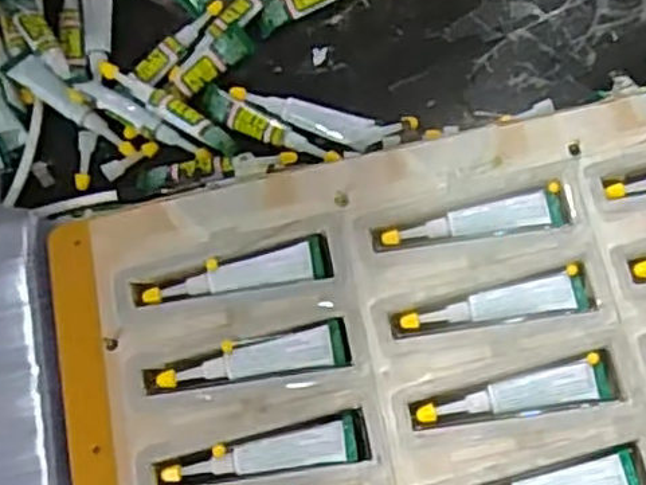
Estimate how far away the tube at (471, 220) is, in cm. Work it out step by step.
Edge pixels: (379, 247), (565, 199)
True size ≈ 9.0 cm
Size in pixels = √((565 − 379)² + (247 − 199)²) = 192 px
Focal length ≈ 840 px
Depth = focal length × true size / size in pixels = 840 × 9.0 / 192 = 39.4 cm
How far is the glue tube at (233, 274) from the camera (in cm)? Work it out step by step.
Edge pixels: (137, 288), (329, 258)
True size ≈ 9.0 cm
Size in pixels = √((329 − 137)² + (288 − 258)²) = 194 px
Depth = focal length × true size / size in pixels = 840 × 9.0 / 194 = 39.0 cm
